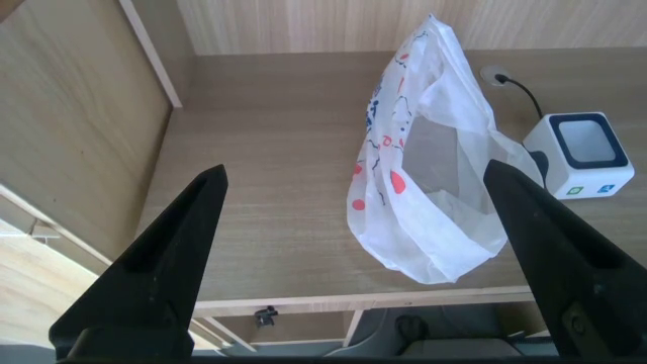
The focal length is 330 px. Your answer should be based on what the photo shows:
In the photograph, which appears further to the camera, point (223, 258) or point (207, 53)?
point (207, 53)

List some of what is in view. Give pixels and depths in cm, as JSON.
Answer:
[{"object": "bag", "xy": [430, 173], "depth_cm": 46.4}]

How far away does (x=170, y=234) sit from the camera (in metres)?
0.09

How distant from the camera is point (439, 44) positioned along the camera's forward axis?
0.46 meters

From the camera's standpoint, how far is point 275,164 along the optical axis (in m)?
0.48

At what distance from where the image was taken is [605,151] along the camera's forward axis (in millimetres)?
427

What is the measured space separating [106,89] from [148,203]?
14.5cm

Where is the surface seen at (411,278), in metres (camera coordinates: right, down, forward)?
(0.106, 0.101, 0.387)

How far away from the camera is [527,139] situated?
482mm

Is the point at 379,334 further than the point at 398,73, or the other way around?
the point at 379,334

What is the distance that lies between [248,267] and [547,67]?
62.6cm

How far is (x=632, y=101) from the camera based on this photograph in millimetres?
560

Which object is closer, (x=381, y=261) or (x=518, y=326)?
(x=381, y=261)

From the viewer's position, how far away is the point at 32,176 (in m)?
0.30

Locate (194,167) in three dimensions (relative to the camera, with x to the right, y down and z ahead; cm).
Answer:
(-17.3, -3.2, 47.3)

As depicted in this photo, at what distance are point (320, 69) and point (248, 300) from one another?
0.41m

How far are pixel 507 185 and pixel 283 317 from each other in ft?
2.88

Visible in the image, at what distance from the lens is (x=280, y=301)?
37.9cm
